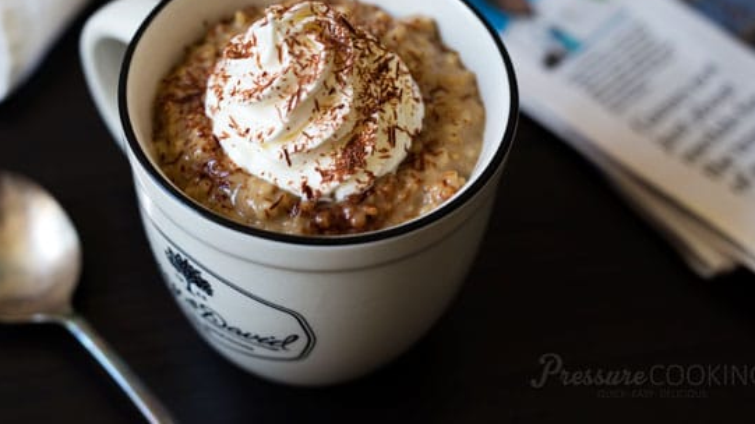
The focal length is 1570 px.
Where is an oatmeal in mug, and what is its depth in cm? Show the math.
Position in the image: (318, 117)
Endpoints: (154, 120), (483, 117)
Apparent span = √((483 - 154)² + (120 - 117)²) = 329 px
Physical span ≈ 8.2 cm
Depth = focal length × physical span / apparent span = 1570 × 8.2 / 329 = 39.1 cm
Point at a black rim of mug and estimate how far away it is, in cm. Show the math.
Position in the image: (318, 239)
Endpoints: (120, 113), (514, 135)
Apparent span = √((514 - 120)² + (135 - 113)²) = 395 px
Physical span ≈ 9.4 cm
Depth = focal length × physical span / apparent span = 1570 × 9.4 / 395 = 37.4 cm
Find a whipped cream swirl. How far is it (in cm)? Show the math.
Position in the image: (311, 102)
Endpoints: (217, 66), (409, 138)
Apparent span = √((409 - 217)² + (138 - 66)²) = 205 px
Physical span ≈ 5.1 cm
Depth = focal length × physical span / apparent span = 1570 × 5.1 / 205 = 39.1 cm
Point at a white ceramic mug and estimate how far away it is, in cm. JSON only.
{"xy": [299, 272], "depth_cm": 36.8}
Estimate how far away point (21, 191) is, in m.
0.470
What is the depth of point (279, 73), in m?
0.386
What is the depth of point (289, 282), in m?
0.371
